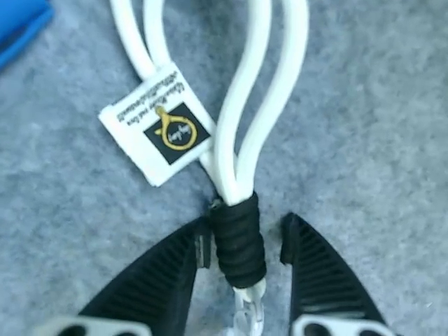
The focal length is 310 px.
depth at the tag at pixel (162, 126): 5 in
